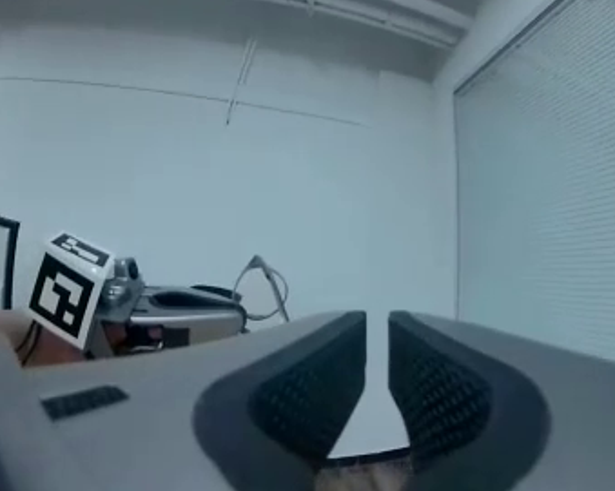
Prompt: Guess how far the point at (249, 127) is from the lens. Round it. Reply in plain English.
Response: The camera is separated from the point at (249, 127) by 152 cm.

Prompt: At what distance from the camera does the point at (245, 221) appear? Round it. Reply in plain English.
Response: The camera's distance to the point at (245, 221) comes out to 152 cm.

Prompt: Find the real distance, not the image one, between the point at (358, 205) and the point at (370, 232). Round it. Reply in plain English.
Response: Straight-line distance, the point at (358, 205) to the point at (370, 232): 17 cm.

Prompt: Could you estimate how far the point at (234, 379) is from the camera? Round it. Reply in plain English.
Response: Looking through the camera, the point at (234, 379) is about 7 cm away.

Prompt: In this picture, how far from the camera is the point at (244, 129)? Round it. Reply in plain English.
Response: In camera coordinates, the point at (244, 129) has a depth of 152 cm.

Prompt: depth from camera for the point at (358, 205)
Round it. Reply in plain English.
Response: In this image, the depth of the point at (358, 205) is roughly 155 cm.

